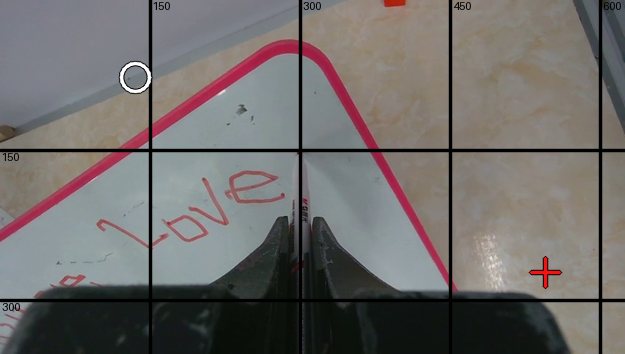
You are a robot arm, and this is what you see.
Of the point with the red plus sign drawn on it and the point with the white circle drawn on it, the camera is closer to the point with the red plus sign drawn on it.
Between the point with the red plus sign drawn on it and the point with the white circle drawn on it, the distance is 62.6 centimeters.
